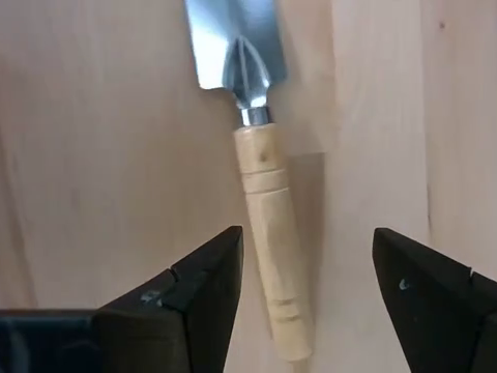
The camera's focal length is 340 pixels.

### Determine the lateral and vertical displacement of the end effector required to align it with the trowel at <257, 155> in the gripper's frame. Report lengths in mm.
left: 19 millimetres, up: 23 millimetres

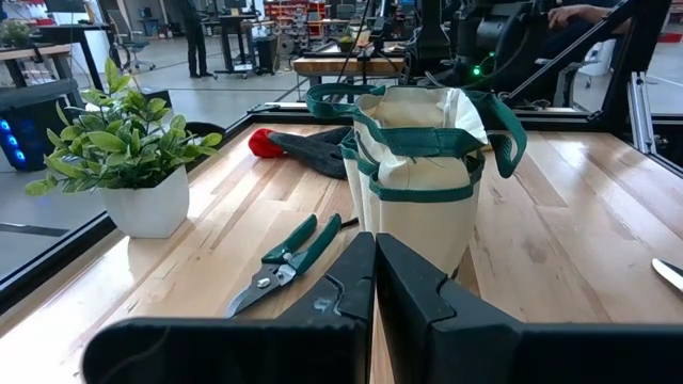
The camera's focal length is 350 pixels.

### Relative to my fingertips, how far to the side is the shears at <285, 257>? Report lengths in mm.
left: 68 millimetres

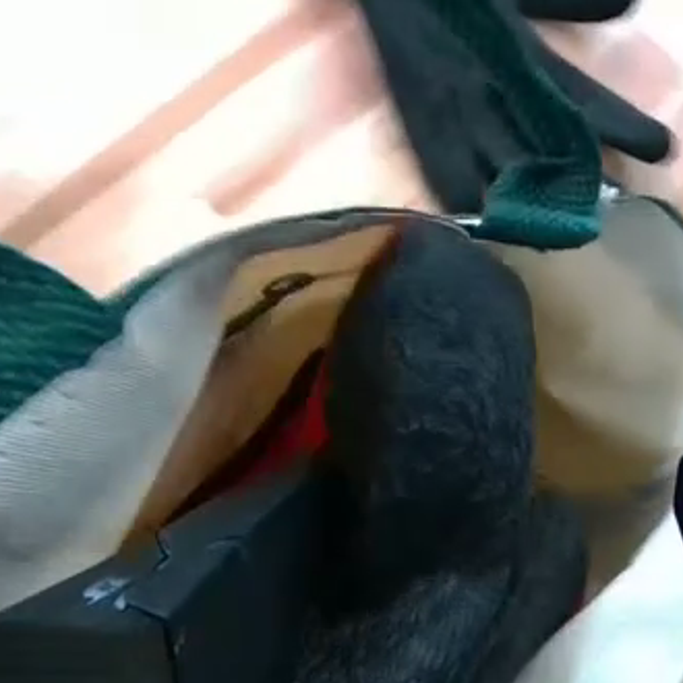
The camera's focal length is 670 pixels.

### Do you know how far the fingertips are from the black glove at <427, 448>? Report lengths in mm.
17 millimetres

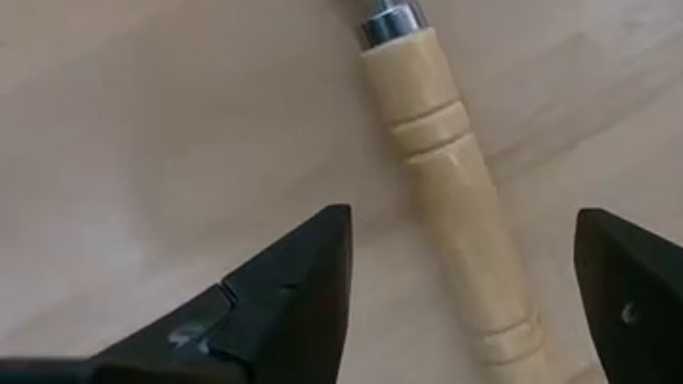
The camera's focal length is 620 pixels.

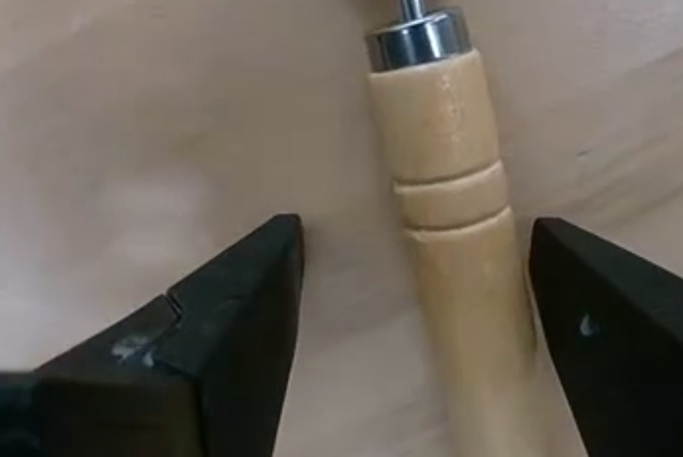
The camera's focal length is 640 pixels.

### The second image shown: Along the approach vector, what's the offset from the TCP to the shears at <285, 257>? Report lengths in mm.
198 millimetres

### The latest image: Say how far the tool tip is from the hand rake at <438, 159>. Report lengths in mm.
22 millimetres

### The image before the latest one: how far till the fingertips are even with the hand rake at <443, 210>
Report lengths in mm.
30 millimetres

